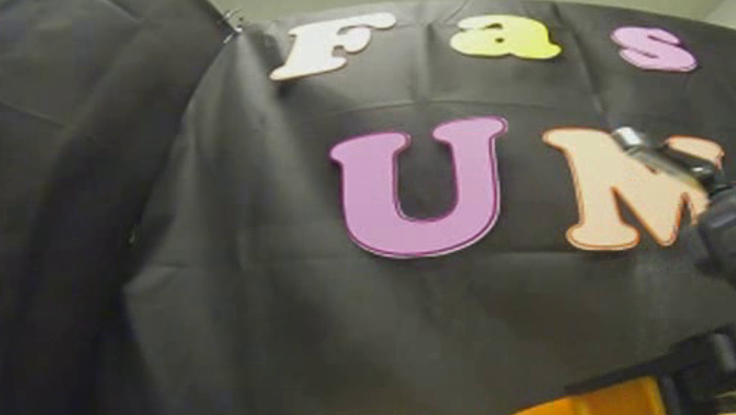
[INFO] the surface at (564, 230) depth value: 75.0cm
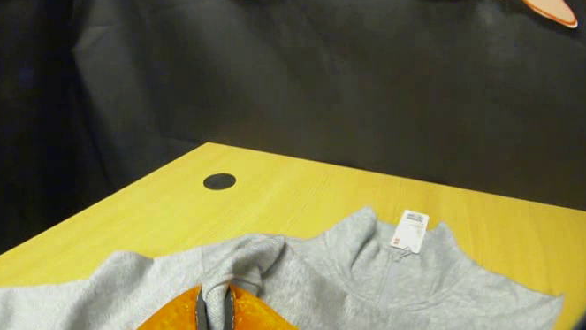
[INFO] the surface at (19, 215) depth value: 57.5cm
